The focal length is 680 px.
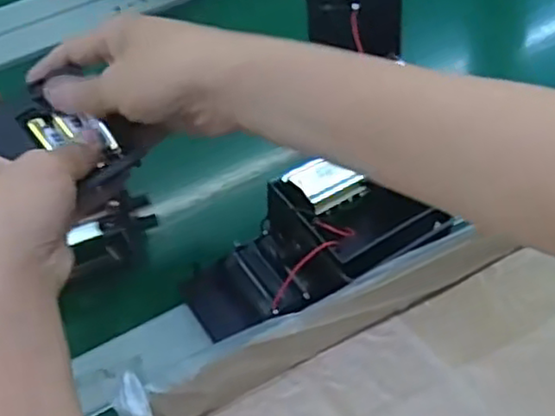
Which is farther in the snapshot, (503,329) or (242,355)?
(503,329)

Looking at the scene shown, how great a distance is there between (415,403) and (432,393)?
0.012m

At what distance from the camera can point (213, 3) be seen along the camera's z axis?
68.7 cm

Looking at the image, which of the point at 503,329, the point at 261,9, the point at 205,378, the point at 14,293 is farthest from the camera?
the point at 261,9

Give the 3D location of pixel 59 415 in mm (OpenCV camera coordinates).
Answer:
(-100, 95, 329)

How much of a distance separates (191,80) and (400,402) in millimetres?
222

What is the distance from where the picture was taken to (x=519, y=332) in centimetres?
41.7

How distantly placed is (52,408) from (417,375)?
206 millimetres

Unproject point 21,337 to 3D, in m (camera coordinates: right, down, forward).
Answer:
(-0.117, 0.059, 0.325)

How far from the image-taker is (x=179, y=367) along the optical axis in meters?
0.378

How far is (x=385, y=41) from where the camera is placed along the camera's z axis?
559 mm

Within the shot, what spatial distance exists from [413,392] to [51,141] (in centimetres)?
26.4

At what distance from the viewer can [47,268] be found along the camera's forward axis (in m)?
0.348

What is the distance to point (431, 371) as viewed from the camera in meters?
0.413

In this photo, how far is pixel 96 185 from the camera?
41.5cm

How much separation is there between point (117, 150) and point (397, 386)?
22.2cm

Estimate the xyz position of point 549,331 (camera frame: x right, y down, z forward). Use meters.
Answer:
(0.169, 0.077, 0.415)

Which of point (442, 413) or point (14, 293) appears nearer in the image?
point (14, 293)

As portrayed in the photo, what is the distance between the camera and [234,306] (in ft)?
1.422

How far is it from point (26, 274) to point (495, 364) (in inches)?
10.61

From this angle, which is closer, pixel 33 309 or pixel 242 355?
pixel 33 309

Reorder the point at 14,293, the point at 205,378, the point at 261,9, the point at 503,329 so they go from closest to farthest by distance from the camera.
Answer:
1. the point at 14,293
2. the point at 205,378
3. the point at 503,329
4. the point at 261,9

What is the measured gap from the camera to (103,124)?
42.3 cm
